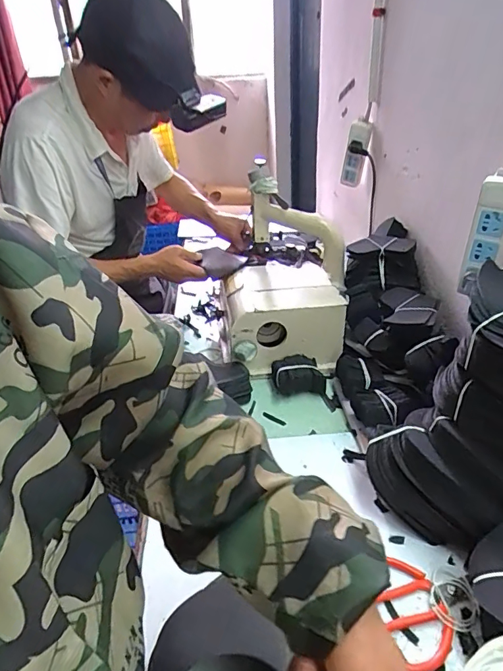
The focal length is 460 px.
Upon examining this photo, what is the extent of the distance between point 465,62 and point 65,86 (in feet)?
2.119

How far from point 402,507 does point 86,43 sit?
860mm

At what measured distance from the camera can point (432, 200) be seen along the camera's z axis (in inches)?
39.13

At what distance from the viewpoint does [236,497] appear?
1.062ft

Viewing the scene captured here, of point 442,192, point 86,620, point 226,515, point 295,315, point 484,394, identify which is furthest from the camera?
point 442,192

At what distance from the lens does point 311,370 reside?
2.766ft

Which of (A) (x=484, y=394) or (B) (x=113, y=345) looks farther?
(A) (x=484, y=394)

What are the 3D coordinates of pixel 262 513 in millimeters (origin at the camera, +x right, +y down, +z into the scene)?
(8, 123, 317)

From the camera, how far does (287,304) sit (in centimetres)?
87.7

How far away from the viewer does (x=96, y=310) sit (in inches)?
11.19

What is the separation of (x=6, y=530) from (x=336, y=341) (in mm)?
717

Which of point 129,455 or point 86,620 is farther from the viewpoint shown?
point 129,455

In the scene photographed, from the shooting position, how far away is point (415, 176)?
38.12 inches

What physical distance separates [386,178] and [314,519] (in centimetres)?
96.3

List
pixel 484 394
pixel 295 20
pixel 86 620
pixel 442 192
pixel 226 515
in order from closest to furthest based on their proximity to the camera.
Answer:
pixel 86 620
pixel 226 515
pixel 484 394
pixel 442 192
pixel 295 20

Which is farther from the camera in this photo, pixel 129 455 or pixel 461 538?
pixel 461 538

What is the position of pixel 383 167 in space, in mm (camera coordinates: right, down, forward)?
(315, -401, 1090)

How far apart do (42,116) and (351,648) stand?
0.873 metres

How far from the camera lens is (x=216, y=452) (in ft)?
1.094

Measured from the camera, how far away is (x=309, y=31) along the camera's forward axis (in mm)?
2162

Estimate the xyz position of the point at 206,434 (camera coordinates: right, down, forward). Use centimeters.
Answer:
(-3.3, 7.2, 33.2)

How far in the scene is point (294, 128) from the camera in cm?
269.5

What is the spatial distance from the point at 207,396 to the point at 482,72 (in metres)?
0.557
